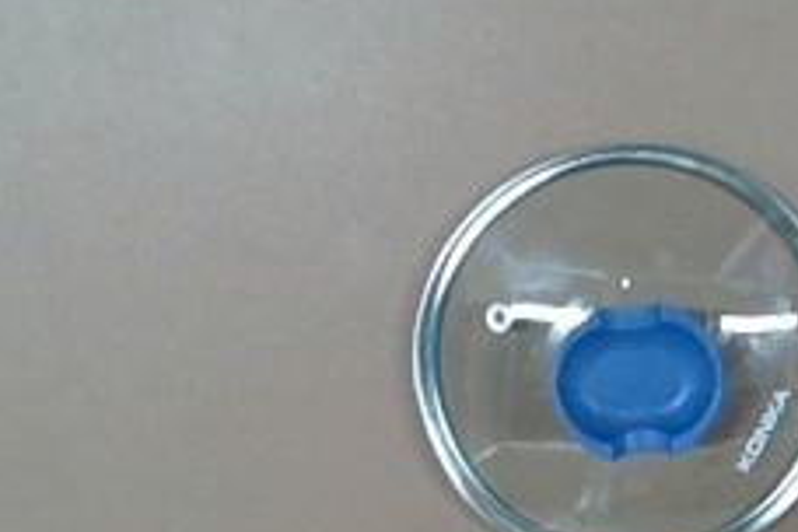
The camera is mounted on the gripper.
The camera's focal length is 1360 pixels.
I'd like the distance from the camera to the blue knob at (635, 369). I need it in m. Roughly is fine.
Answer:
Approximately 0.49m.
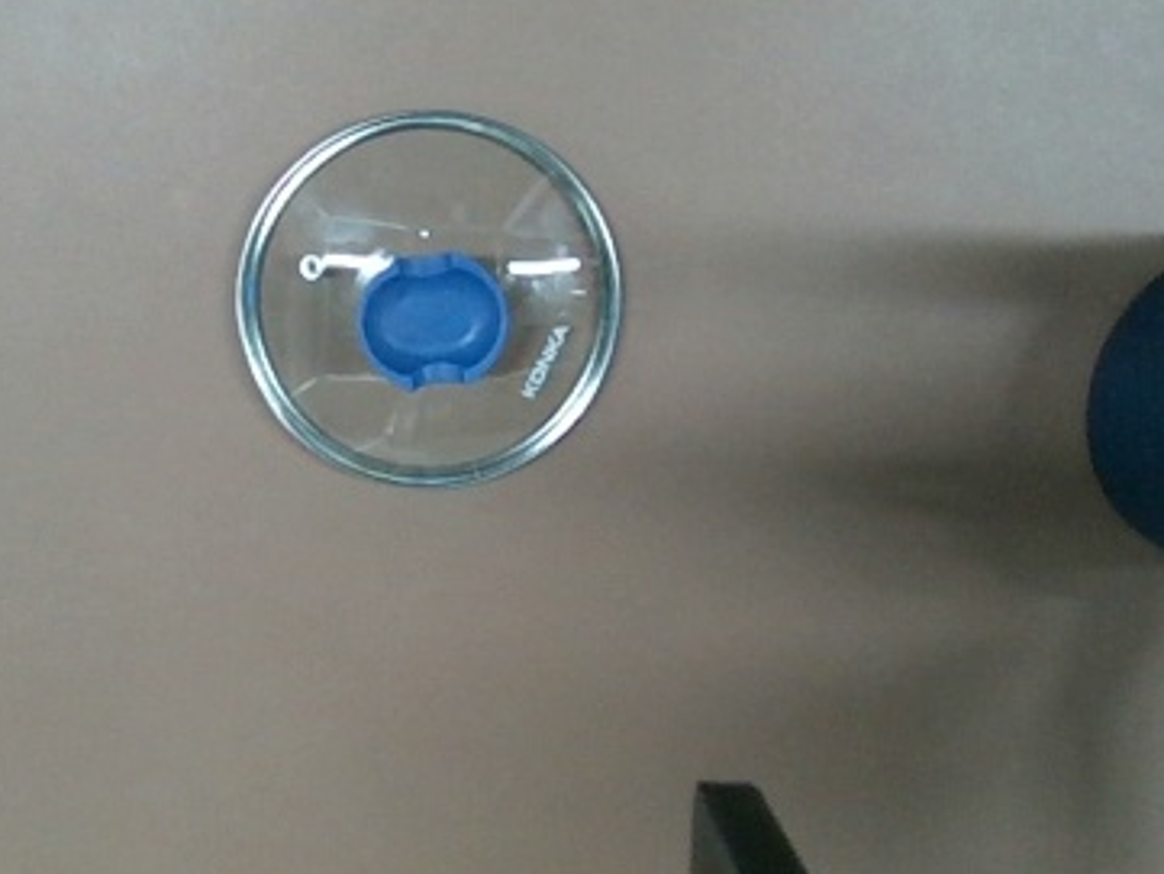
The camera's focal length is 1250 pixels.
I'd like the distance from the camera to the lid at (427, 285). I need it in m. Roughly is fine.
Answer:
Approximately 0.52m.
